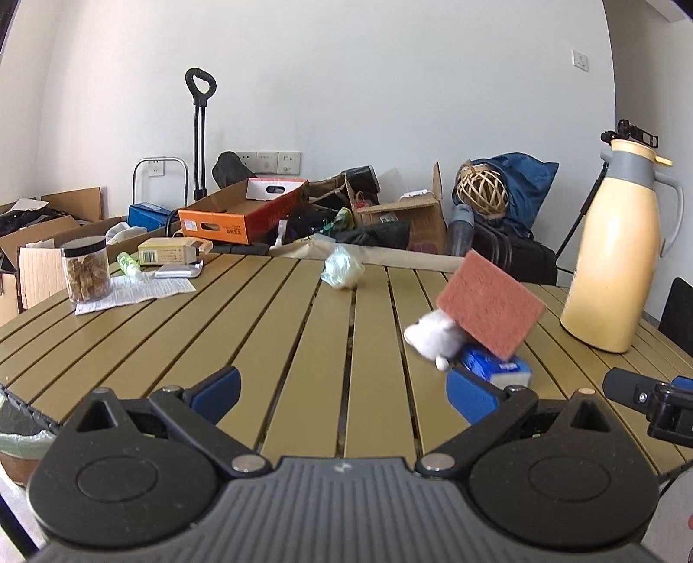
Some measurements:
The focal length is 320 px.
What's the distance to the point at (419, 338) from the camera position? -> approximately 13.3 in
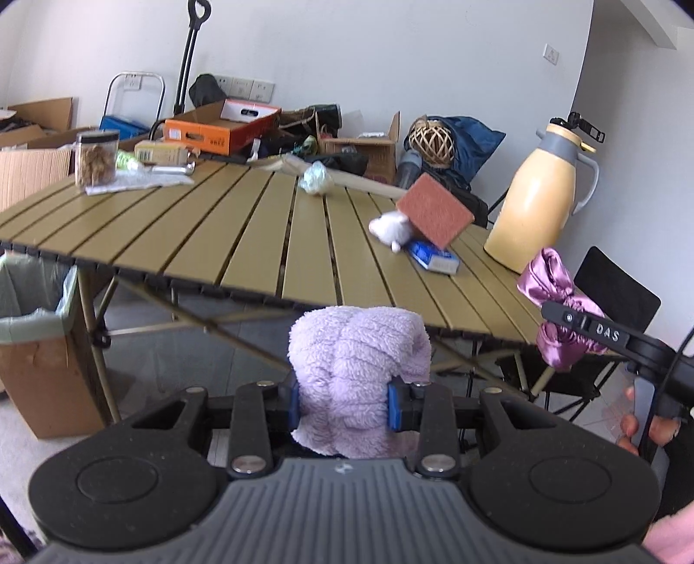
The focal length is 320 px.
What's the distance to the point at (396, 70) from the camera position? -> approximately 43.6 in
